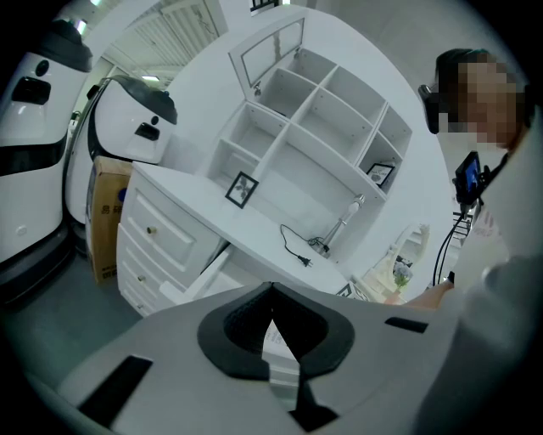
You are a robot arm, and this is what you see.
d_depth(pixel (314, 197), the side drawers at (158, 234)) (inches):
21.8
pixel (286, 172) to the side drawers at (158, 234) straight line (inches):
30.6
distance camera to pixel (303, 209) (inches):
34.3
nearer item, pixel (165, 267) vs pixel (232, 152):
pixel (165, 267)
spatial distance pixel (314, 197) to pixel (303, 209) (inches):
4.5
